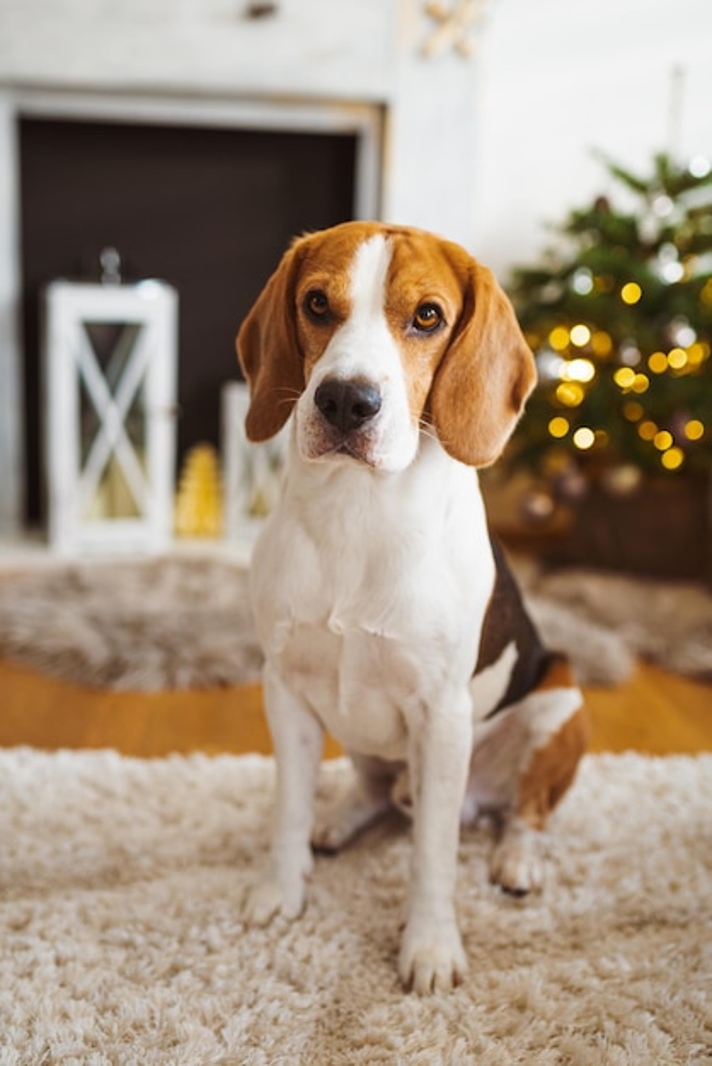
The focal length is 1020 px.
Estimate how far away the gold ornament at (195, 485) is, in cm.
403.1
